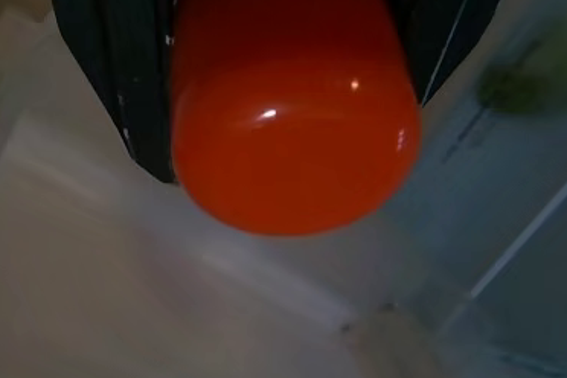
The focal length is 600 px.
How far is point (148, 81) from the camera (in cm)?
7.5
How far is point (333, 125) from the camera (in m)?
0.061
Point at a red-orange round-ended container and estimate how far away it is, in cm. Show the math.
Pixel: (296, 115)
Edges: (171, 72), (404, 66)
Apparent size = sqrt((404 - 171)^2 + (72 - 66)^2) = 233 px
True size ≈ 2.5 cm
Distance from the camera = focal length * true size / apparent size = 600 * 2.5 / 233 = 6.4 cm
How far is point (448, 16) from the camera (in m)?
0.072
